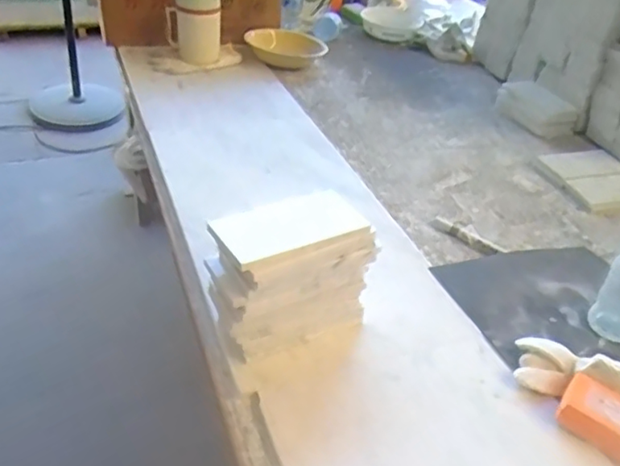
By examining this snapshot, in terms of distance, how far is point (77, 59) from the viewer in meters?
2.23

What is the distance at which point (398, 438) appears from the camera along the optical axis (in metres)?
0.60

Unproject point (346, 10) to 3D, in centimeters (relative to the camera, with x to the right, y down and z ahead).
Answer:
(10.0, -60.8, 167.3)

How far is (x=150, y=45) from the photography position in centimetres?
128.7

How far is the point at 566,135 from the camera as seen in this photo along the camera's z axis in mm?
1187

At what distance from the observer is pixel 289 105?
1177 millimetres

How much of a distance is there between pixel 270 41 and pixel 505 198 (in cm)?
65.1

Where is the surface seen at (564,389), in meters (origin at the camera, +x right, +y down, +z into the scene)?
(0.269, 0.166, 0.646)

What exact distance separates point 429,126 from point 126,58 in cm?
63.8

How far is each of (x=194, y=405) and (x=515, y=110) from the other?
0.98 m

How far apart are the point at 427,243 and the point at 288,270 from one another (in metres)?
0.34

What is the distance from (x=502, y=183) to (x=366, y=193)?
257 mm

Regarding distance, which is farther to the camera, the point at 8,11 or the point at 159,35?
the point at 8,11

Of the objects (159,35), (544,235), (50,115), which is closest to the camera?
(544,235)

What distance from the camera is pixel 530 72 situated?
4.245ft

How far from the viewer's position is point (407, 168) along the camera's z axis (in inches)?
40.85

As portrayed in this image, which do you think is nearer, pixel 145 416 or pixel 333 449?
pixel 333 449

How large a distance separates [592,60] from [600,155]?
0.19m

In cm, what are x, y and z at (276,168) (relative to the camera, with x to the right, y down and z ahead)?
(-5.5, -10.5, 100.1)

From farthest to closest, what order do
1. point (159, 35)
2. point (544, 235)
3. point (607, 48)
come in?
1. point (159, 35)
2. point (607, 48)
3. point (544, 235)

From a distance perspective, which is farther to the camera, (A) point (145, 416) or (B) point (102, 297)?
(B) point (102, 297)

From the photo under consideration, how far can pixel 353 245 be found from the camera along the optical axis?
2.084 feet

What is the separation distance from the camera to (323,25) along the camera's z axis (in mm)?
1499
